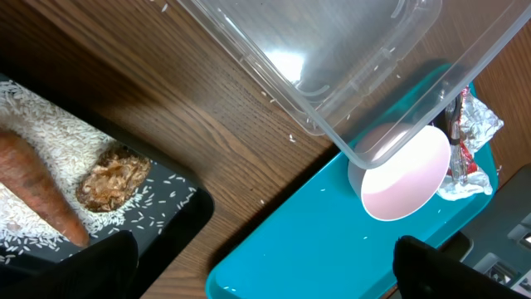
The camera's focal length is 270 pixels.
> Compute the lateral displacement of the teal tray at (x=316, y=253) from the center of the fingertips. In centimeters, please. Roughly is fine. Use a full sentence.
The lateral offset of the teal tray at (x=316, y=253) from the gripper fingertips is 7 centimeters to the right.
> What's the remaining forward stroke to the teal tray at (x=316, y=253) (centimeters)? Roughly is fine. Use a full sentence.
The axial distance from the jaws to the teal tray at (x=316, y=253) is 20 centimeters.
